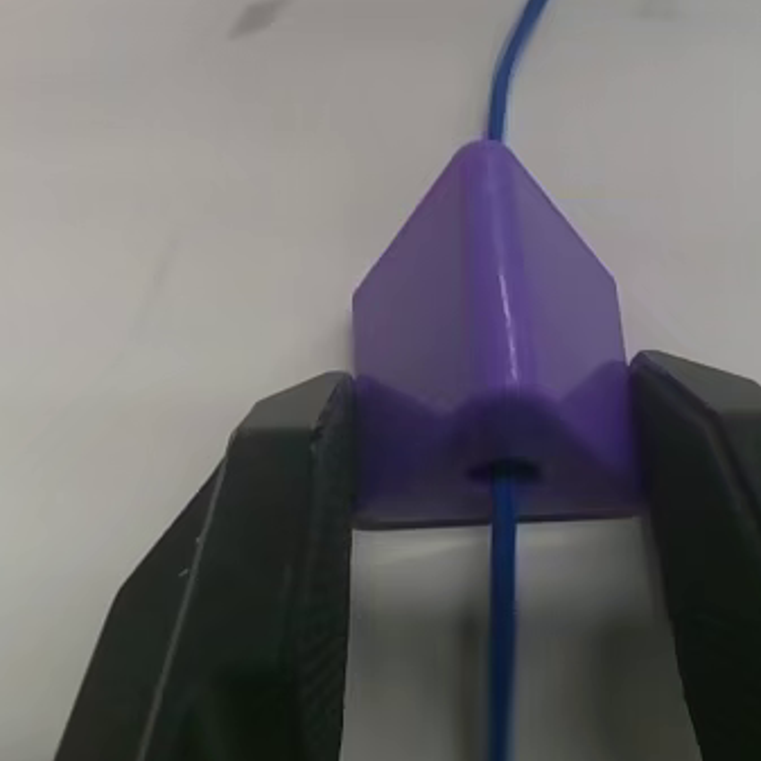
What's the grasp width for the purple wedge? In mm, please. 30 mm
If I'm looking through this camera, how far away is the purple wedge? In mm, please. 81 mm
